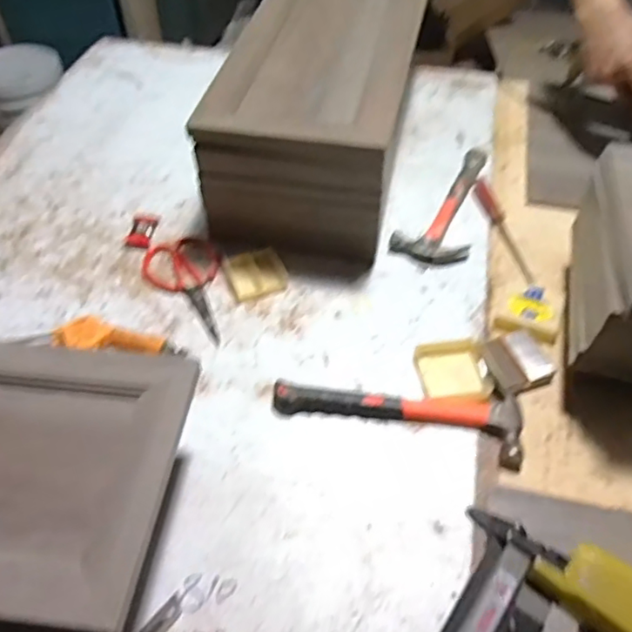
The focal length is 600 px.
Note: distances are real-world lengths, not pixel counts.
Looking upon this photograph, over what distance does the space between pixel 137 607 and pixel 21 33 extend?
7.244 feet

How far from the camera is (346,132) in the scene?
676 mm

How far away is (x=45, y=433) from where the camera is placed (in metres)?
0.52

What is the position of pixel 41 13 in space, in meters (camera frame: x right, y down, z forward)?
(-0.991, -1.091, 2.156)

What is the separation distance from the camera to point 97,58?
3.750 ft

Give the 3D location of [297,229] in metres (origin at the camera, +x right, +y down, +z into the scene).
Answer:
(-0.024, -0.111, 0.767)

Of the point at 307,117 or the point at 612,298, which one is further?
the point at 307,117

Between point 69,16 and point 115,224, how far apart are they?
183.2 centimetres

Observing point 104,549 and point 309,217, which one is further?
point 309,217

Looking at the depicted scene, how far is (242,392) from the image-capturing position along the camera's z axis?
2.156ft

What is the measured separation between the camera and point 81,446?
20.07 inches

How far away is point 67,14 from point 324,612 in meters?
2.38

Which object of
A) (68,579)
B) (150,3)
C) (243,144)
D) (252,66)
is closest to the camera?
(68,579)

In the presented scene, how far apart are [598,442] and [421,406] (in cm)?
18.7

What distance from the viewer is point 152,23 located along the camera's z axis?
196.2 centimetres

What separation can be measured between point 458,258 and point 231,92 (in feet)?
1.18

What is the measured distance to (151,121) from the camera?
0.99 meters

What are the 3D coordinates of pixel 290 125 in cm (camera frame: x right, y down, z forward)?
(-3.0, -22.0, 69.0)

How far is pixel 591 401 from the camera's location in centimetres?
64.8

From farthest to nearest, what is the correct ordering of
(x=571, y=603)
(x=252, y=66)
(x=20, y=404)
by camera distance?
(x=252, y=66)
(x=20, y=404)
(x=571, y=603)

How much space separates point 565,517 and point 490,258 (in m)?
0.35

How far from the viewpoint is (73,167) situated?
920mm

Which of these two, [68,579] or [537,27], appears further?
[537,27]
